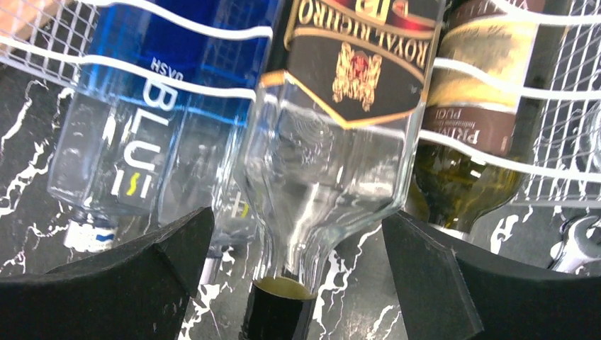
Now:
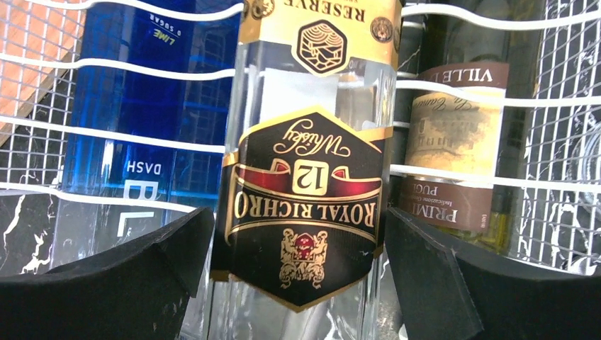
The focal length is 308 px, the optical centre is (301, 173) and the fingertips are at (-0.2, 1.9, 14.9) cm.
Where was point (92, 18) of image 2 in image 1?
out of view
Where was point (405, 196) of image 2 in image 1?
[425, 125]
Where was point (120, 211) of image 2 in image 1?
[137, 107]
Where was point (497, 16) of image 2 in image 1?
out of view
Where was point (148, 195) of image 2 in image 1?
[166, 101]
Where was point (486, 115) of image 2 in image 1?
[518, 42]
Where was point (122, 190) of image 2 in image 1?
[142, 88]
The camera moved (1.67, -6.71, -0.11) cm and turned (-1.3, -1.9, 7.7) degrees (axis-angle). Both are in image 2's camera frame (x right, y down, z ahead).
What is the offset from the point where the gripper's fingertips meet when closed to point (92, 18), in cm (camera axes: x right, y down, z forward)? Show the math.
Same point in image 1: out of view, so can't triangulate
Estimated depth: about 23.6 cm
Right of the camera: about -16.2 cm
Down from the camera: about -12.1 cm
Offset = (right, down, depth) - fingertips = (-16.2, -12.1, 23.6) - (-0.2, 1.9, 14.9) = (-16.0, -14.0, 8.7) cm
Would the fingertips close on that exact spot? no
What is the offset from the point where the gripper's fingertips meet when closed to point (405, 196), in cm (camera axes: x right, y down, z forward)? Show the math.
Same point in image 1: (425, 125)
Lens distortion: small
Corrected for the turn = (425, 125) rotated by (1.3, 1.9, -7.7) degrees = (429, 100)
Disparity in y = 100 - 196 = -96 px
Pixels from centre = 100 - 173 = -73 px
Depth = (focal length * move down - pixels from centre * move ahead) / disparity = (308 * (-6.71) - (-73) * (-0.11)) / (-96) = (-2066.68 - 8.03) / (-96) = -2074.71 / (-96) = 21.6 cm
Right of the camera = (x - centre x) * depth / focal length = (405 - 301) * 21.6 / 308 = 7.3 cm
Down from the camera = (y - centre y) * depth / focal length = (196 - 173) * 21.6 / 308 = 1.6 cm
Offset = (right, down, depth) - fingertips = (7.3, 1.6, 21.6) - (-0.2, 1.9, 14.9) = (7.5, -0.3, 6.7) cm
Would the fingertips close on that exact spot? no
